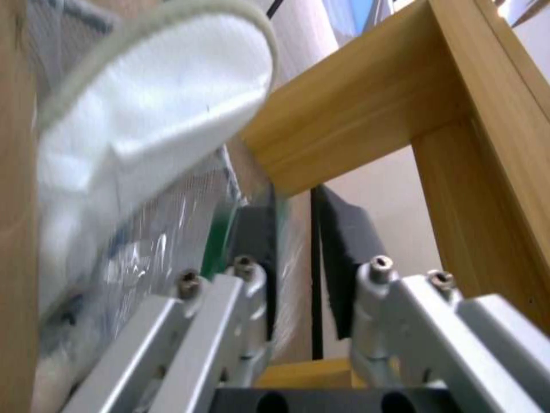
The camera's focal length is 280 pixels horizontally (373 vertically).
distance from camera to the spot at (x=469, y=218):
31.5 inches
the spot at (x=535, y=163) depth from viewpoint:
16.7 inches
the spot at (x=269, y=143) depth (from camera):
42.1 inches
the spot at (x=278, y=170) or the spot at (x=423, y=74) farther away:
The spot at (x=278, y=170)
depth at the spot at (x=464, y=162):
34.5 inches
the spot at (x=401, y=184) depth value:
52.4 inches
